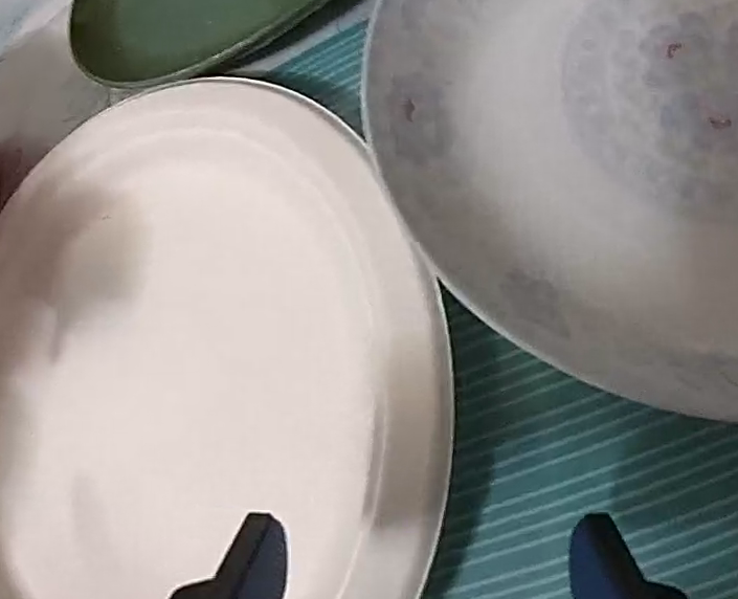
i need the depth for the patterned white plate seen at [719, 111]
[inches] 5.4
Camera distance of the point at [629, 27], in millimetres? 152
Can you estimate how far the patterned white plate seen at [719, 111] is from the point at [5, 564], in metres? 0.286
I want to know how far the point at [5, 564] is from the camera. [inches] 8.3
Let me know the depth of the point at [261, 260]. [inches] 7.3
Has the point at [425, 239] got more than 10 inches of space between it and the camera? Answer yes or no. No
